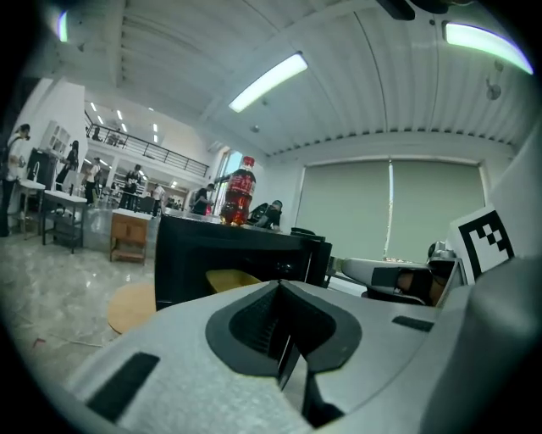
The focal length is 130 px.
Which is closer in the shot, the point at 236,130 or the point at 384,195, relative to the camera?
the point at 384,195

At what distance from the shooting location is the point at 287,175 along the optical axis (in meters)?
2.791

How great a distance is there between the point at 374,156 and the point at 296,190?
5.180ft

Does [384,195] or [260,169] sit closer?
[384,195]

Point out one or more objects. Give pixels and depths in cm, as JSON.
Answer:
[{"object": "red bottle", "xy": [239, 191], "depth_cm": 25.5}, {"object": "container", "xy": [231, 280], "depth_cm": 32.1}, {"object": "fridge", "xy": [183, 254], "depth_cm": 13.7}]

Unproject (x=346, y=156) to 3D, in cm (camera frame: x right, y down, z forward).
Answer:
(130.4, -107.9, 197.7)

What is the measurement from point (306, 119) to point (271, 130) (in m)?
0.740

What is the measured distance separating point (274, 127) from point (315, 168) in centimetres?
117.1

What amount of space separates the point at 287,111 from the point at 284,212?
1.862 m

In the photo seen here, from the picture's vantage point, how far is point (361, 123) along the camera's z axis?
1521mm

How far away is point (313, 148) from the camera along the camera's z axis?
2.394 metres

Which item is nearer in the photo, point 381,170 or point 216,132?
point 381,170

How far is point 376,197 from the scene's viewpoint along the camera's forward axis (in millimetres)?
1737

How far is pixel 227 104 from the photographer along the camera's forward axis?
5.536 ft

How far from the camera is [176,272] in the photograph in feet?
0.430

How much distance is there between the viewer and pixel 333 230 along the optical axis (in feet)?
6.980

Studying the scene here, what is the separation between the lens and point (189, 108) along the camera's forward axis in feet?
5.687

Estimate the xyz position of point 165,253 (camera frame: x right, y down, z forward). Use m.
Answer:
(-0.128, 0.044, 0.122)
